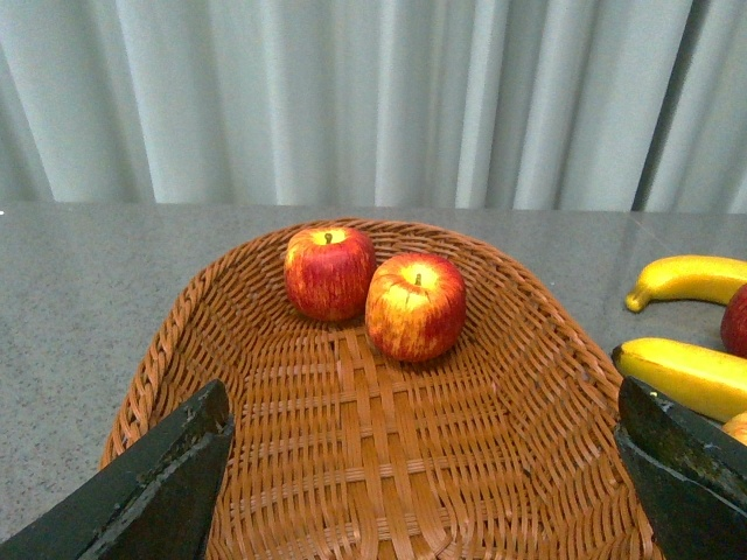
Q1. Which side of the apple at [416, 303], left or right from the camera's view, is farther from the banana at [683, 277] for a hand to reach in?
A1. Left.

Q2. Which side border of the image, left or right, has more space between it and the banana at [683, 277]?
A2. Left.

